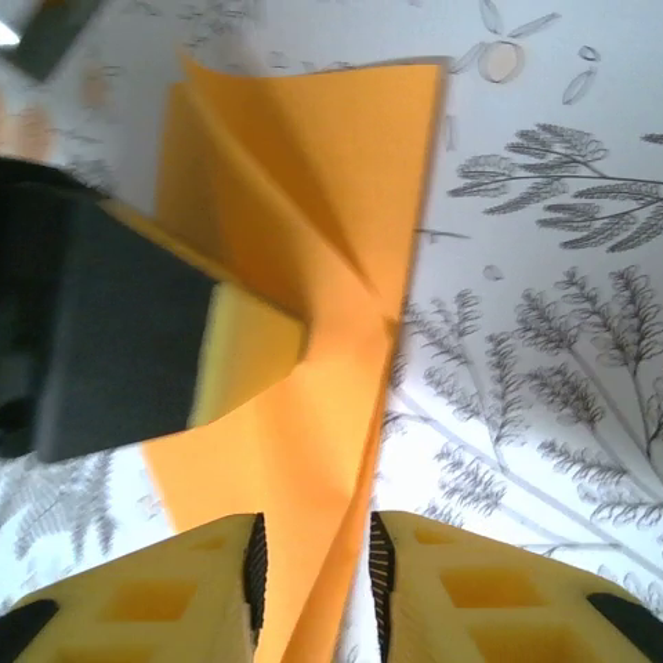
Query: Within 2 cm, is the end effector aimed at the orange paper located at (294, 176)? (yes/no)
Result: No
